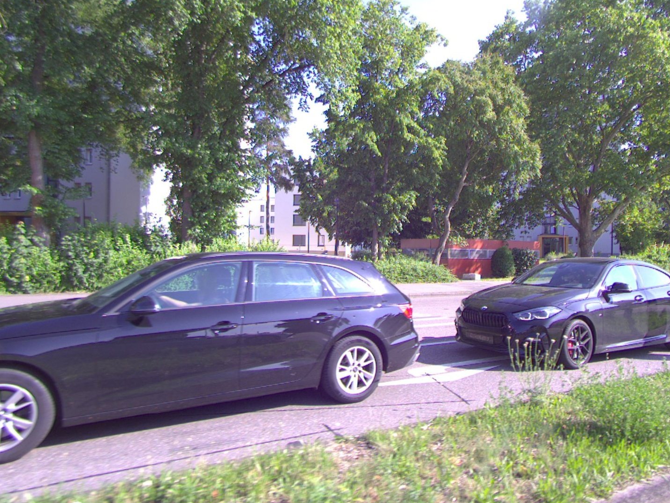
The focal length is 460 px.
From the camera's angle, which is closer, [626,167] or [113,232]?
[113,232]

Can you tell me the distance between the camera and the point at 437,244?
23.0m

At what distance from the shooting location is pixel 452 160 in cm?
2349

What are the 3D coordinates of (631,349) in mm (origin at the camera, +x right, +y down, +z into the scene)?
(4479, 1423, 6797)

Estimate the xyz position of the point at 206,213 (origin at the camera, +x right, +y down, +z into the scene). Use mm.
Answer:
(-4879, -1407, 17785)

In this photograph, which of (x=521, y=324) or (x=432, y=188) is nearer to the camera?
(x=521, y=324)

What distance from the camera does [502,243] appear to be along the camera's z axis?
26.2m

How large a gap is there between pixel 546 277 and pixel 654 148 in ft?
87.4

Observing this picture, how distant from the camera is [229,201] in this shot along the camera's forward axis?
1812cm

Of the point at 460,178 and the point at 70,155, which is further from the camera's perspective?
the point at 460,178

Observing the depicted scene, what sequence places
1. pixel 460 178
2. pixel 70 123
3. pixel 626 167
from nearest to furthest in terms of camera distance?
pixel 70 123, pixel 460 178, pixel 626 167

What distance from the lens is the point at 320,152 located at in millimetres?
46887

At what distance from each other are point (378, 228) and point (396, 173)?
2644mm

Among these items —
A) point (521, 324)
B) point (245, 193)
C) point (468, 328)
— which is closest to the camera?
point (521, 324)

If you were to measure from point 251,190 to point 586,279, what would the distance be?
1379 cm

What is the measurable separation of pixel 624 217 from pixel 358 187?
27809mm

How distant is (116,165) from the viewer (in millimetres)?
37361

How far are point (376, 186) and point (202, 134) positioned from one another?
7.82 meters

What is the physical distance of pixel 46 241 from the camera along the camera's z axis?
15.9 meters

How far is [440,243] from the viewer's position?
909 inches

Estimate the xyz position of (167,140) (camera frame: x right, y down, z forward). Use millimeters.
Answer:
(-5638, -3587, 15818)

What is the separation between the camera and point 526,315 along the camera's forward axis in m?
5.93

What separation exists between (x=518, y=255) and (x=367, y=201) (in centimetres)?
1140
